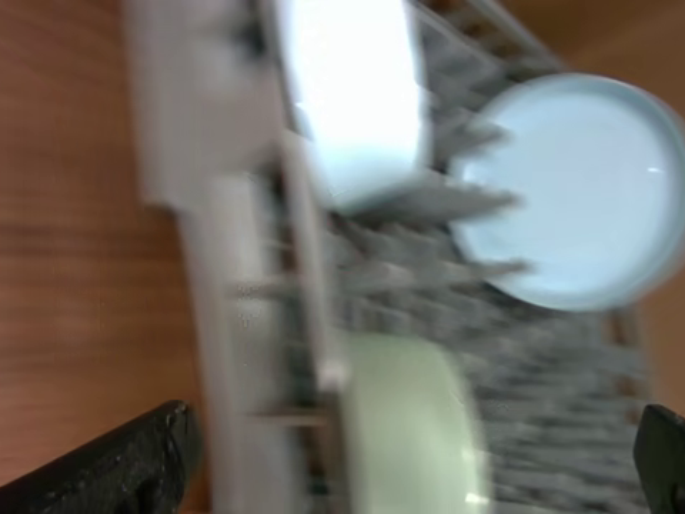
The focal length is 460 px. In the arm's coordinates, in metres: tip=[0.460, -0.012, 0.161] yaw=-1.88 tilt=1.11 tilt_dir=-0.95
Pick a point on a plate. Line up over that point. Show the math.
Plate: at (597, 159)
Going straight down, the gripper lands at: (108, 426)
Error right in the picture ≈ 0.266 m
Error up in the picture ≈ 0.211 m
Picture right, in the arm's axes = (cos(yaw), sin(yaw)) = (cos(-1.88), sin(-1.88)) = (-0.304, -0.953)
Picture up, in the arm's axes = (-sin(yaw), cos(yaw)) = (0.953, -0.304)
Move = error right * picture right + error up * picture up = 0.266 * (-0.304, -0.953) + 0.211 * (0.953, -0.304) = (0.120, -0.318) m
Goal = tip + move = (0.460, -0.012) + (0.120, -0.318) = (0.580, -0.330) m
Length of the move = sqrt(0.120^2 + (-0.318)^2) = 0.340 m
Lined up already (within 0.02 m)? 0.340 >= 0.02, so no
